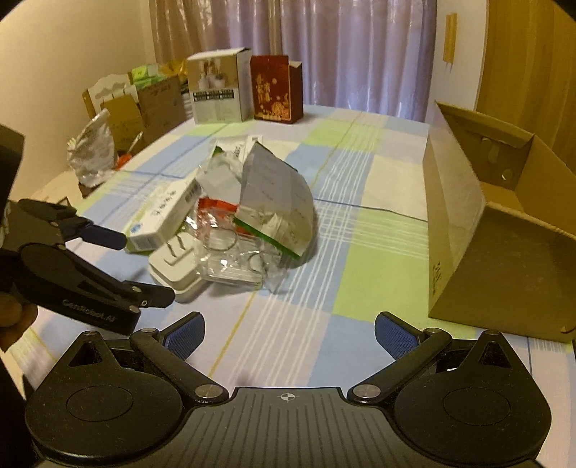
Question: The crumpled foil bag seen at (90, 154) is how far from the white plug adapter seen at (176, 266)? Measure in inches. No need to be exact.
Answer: Roughly 44 inches

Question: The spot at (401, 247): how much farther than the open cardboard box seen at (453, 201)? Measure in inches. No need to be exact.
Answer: Roughly 3 inches

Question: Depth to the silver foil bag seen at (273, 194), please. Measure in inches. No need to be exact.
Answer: Roughly 11 inches

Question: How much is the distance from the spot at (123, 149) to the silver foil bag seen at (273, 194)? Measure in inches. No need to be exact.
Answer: Roughly 48 inches

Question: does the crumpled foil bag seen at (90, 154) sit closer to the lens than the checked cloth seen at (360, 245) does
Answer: Nope

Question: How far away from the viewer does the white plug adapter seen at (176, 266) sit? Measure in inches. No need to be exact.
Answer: Roughly 10 inches

